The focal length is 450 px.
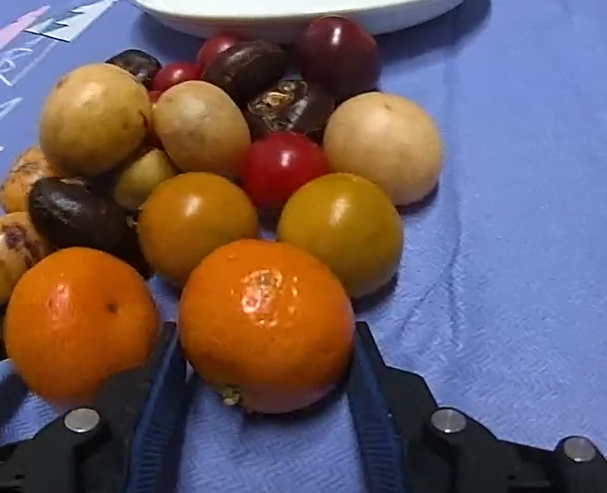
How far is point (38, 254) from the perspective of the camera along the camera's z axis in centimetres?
13.5

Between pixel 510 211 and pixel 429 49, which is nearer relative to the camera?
pixel 510 211

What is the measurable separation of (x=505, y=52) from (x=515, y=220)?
0.12 metres

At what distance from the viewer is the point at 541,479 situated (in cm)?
6.8

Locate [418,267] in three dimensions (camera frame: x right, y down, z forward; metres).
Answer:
(0.038, 0.007, 0.147)

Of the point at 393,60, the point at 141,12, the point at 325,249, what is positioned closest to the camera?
the point at 325,249

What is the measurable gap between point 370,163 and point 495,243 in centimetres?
5.2

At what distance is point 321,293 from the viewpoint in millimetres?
101

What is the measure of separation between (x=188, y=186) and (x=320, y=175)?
44 mm

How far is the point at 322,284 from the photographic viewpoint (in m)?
0.10

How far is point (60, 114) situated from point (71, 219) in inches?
1.56

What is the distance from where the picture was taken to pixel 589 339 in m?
0.12

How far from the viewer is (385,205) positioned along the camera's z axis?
0.425 feet

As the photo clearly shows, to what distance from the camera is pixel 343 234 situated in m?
0.12

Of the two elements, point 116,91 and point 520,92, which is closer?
point 116,91

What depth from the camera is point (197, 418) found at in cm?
12.3

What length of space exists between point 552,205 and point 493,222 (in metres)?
0.03

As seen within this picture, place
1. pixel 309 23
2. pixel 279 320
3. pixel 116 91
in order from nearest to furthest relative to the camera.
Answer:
pixel 279 320 → pixel 116 91 → pixel 309 23

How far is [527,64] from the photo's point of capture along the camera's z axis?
21.2 cm

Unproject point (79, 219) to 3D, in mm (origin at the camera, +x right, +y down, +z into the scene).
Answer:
(-73, -8, 135)

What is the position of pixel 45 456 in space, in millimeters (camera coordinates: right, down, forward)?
(-43, 37, 62)

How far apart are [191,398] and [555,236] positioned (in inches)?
5.34

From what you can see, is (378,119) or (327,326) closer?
(327,326)
